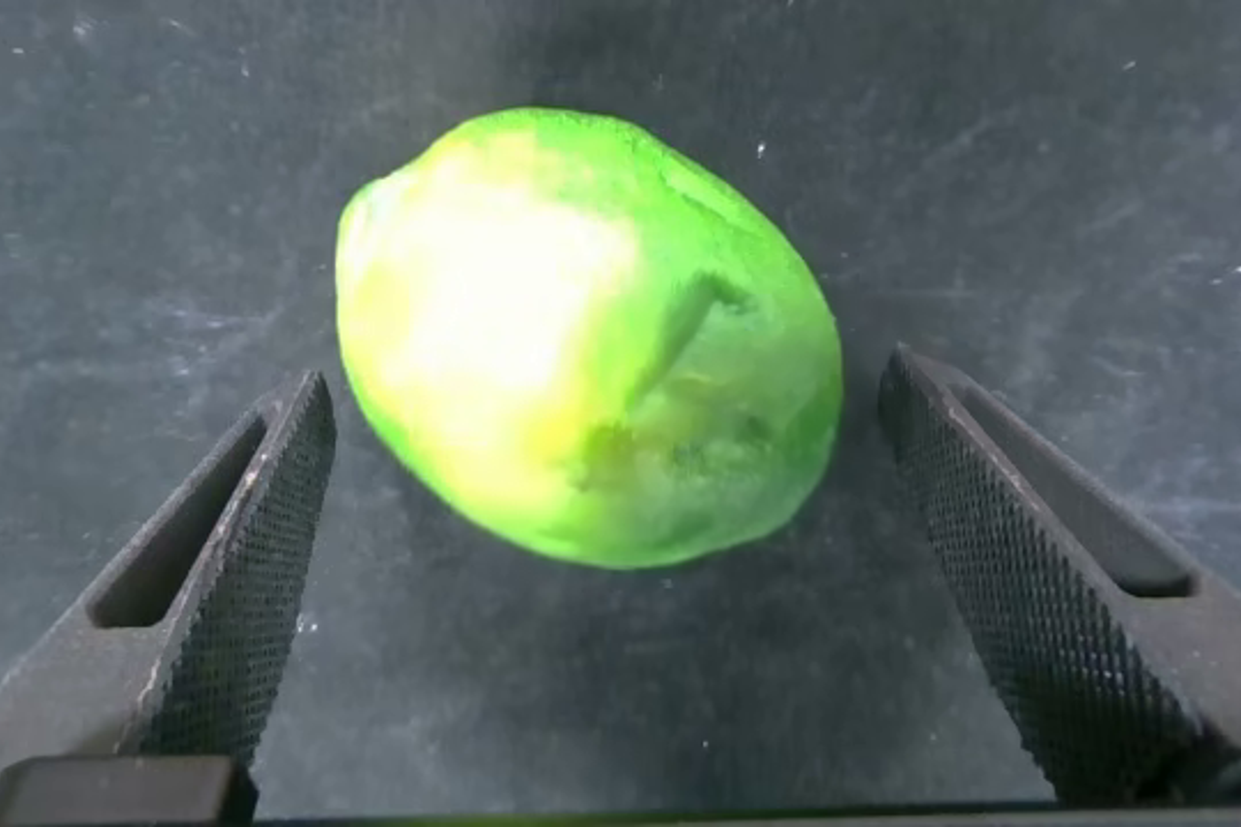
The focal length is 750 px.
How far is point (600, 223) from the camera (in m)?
0.088
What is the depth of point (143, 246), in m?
0.141
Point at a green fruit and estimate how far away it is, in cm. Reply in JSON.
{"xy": [589, 331], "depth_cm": 8.6}
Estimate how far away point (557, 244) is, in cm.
8.7
